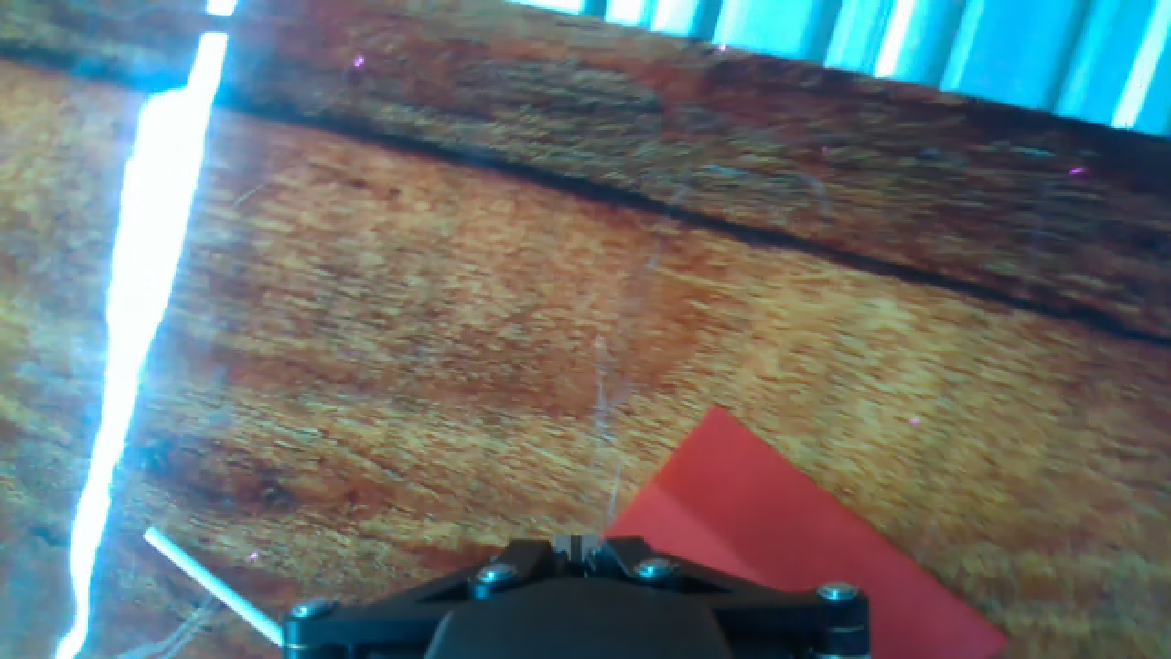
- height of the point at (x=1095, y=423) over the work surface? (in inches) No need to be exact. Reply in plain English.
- Its height is 0 inches.
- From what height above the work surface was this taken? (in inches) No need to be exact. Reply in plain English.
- The camera is at 12 inches.
